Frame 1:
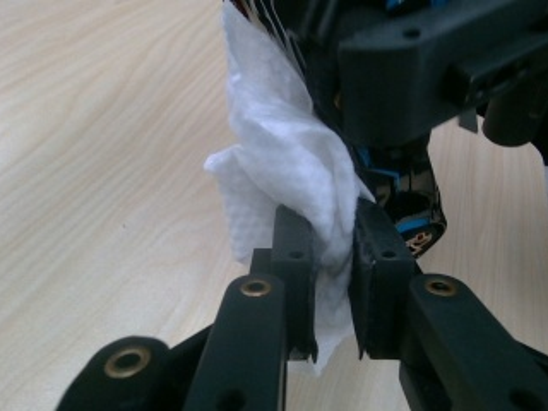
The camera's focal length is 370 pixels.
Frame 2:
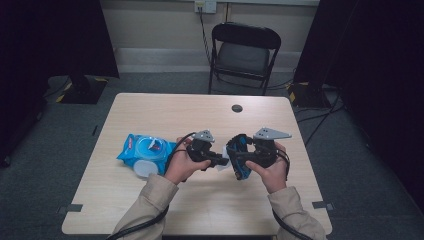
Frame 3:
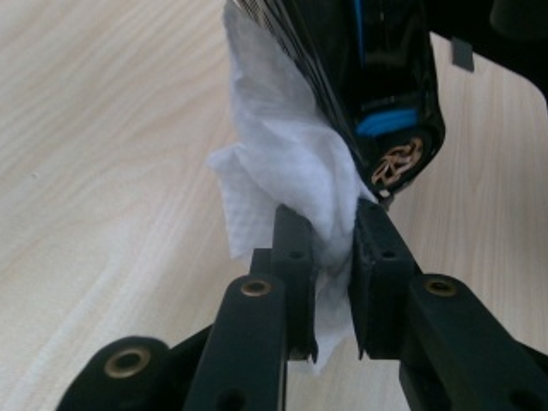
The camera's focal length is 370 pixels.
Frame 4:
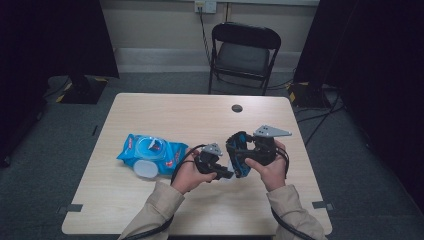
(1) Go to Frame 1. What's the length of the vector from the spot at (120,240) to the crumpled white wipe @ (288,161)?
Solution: around 15cm
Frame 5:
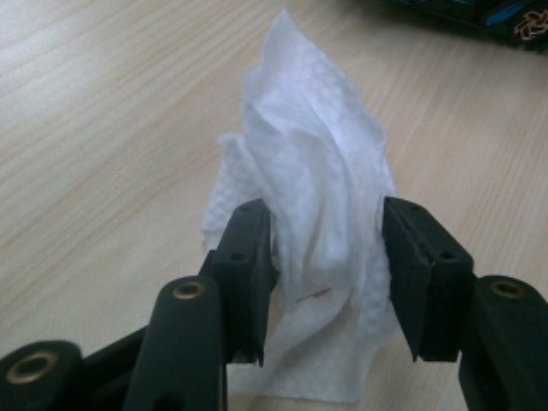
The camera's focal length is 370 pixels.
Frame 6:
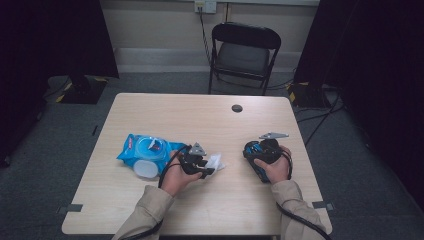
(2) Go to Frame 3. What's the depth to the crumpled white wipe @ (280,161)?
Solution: around 9cm
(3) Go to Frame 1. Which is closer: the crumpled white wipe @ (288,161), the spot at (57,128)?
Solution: the crumpled white wipe @ (288,161)
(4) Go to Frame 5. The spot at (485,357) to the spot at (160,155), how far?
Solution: around 13cm
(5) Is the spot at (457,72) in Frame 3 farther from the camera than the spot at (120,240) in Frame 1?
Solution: yep
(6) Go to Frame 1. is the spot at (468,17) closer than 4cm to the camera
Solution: nope
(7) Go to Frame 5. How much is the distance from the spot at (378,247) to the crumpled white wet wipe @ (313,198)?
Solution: around 2cm
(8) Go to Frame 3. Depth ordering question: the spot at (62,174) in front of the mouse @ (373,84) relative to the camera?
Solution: nope
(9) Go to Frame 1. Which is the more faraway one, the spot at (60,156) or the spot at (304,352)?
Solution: the spot at (60,156)
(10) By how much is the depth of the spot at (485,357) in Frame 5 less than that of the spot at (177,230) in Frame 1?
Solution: 15cm
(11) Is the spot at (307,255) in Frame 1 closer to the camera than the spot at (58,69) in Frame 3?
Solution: yep
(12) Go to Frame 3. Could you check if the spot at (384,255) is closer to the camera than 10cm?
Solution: yep
